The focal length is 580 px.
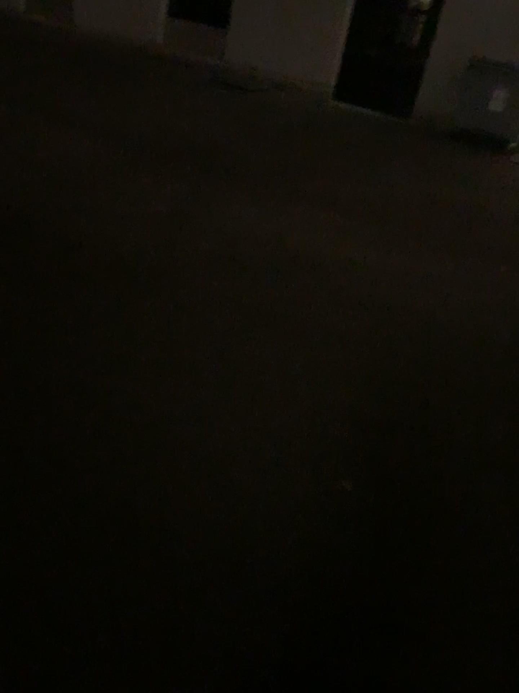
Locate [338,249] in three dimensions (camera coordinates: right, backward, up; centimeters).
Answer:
(60, -441, 68)

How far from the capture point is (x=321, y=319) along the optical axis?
10.9ft

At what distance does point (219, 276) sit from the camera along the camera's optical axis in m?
3.66

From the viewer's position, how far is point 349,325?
3309 mm

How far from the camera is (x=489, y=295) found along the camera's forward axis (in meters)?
4.05

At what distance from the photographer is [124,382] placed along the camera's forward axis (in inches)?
98.7

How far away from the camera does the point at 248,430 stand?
7.63 feet

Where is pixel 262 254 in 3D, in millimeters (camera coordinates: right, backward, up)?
(26, -4090, 597)

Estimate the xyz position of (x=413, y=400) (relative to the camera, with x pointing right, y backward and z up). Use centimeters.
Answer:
(72, -270, -29)

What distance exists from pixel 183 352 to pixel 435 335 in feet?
4.88

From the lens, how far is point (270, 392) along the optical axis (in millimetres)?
2590

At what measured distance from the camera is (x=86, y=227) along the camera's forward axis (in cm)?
402

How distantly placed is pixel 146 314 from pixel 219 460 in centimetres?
119

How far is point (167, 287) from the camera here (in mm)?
3414
